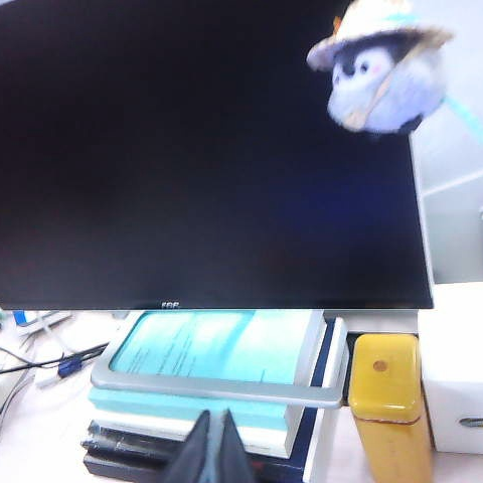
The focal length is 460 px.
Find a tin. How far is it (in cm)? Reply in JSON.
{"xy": [388, 401], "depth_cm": 38.9}
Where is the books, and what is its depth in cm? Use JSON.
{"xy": [222, 347], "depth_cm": 54.7}
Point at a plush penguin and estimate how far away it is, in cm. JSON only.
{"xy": [384, 71], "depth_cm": 22.6}
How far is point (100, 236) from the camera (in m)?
0.454
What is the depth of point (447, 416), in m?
0.431
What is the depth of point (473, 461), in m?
0.459
